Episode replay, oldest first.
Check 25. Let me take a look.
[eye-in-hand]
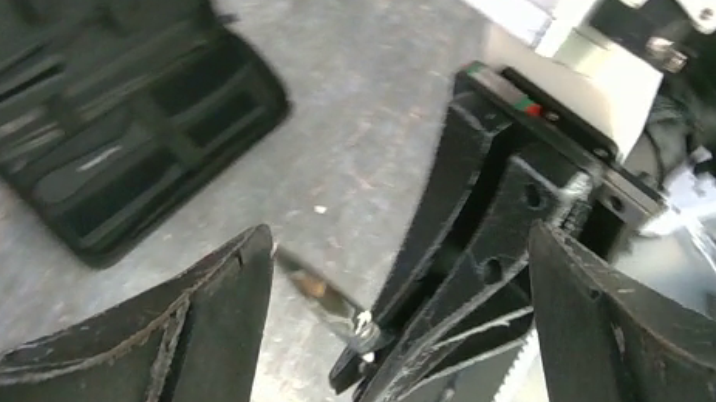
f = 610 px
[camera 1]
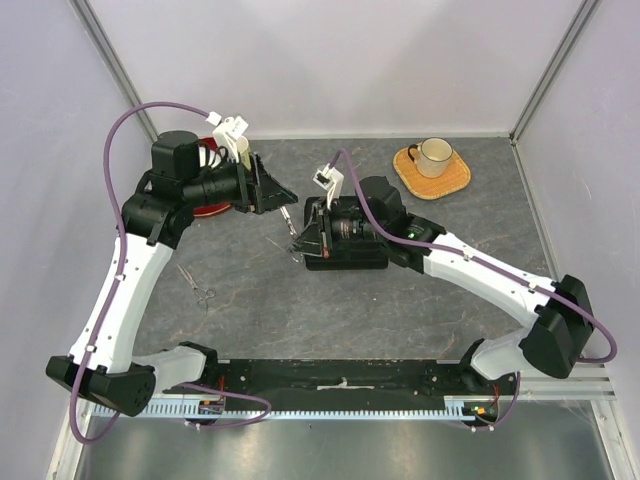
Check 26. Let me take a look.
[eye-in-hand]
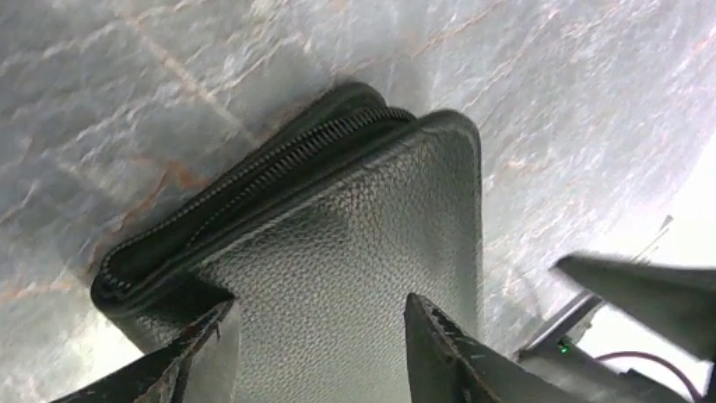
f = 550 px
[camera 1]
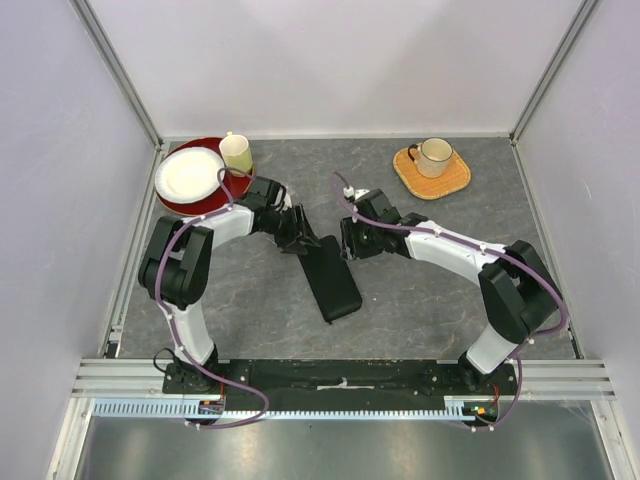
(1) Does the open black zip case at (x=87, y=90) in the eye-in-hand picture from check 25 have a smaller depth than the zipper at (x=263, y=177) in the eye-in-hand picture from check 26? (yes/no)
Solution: No.
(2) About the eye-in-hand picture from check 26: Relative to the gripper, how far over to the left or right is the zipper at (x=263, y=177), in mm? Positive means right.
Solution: -14
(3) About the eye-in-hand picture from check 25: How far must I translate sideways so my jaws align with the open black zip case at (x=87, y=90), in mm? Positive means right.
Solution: -234
